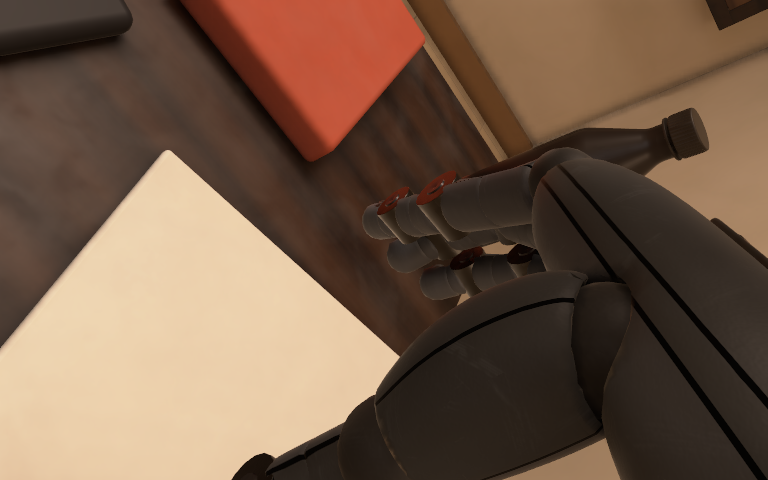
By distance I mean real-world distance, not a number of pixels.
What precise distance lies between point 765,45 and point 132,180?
1707 millimetres

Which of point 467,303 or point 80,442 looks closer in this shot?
point 467,303

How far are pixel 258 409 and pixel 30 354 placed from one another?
12.1 cm

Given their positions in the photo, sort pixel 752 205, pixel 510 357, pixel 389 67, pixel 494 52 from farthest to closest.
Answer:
pixel 494 52 > pixel 752 205 > pixel 389 67 > pixel 510 357

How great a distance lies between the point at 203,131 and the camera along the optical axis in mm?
371

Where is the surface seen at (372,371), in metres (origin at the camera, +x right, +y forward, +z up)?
(-0.008, 0.410, -0.090)

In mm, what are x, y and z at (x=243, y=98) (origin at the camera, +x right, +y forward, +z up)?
(-94, 403, 95)

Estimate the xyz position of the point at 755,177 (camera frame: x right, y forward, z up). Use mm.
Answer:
(722, 1168, 122)

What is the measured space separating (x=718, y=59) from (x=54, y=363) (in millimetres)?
1770

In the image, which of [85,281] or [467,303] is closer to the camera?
[467,303]

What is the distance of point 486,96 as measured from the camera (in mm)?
1900

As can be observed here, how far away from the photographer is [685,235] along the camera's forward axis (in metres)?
0.081

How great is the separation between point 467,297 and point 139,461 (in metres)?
1.232

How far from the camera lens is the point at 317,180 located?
433mm

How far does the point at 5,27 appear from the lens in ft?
0.922

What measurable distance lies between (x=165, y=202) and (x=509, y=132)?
1.734 m

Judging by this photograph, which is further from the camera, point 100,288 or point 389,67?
point 389,67

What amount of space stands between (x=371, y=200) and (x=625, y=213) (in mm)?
386

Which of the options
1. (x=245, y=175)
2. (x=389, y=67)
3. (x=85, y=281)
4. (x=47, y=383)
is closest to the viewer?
(x=47, y=383)

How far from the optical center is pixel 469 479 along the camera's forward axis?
0.281 feet

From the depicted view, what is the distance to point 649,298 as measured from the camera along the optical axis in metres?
0.074

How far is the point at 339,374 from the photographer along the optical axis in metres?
0.387

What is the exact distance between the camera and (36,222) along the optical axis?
0.285 metres
